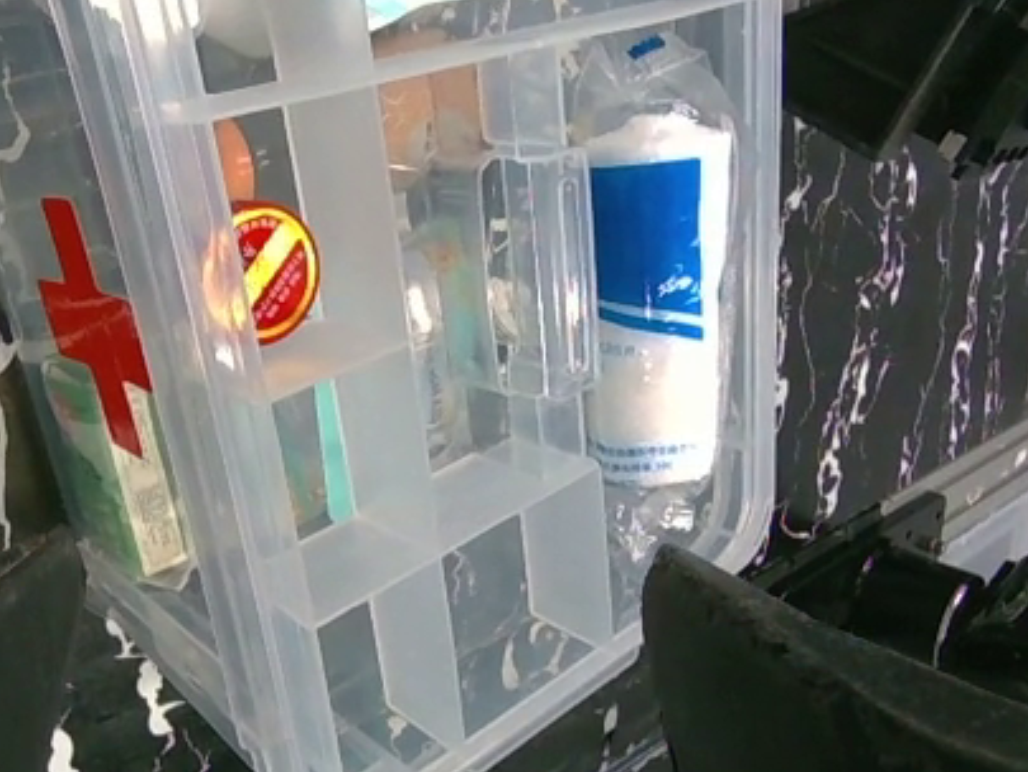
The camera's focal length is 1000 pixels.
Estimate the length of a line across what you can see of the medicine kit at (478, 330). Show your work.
Actual size ≈ 19.6 cm
Endpoints: (11, 330), (772, 330)
Size in the image = 772 − 11 = 761 px
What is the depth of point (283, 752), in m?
0.19
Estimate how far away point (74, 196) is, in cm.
19.5
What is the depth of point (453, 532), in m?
0.20
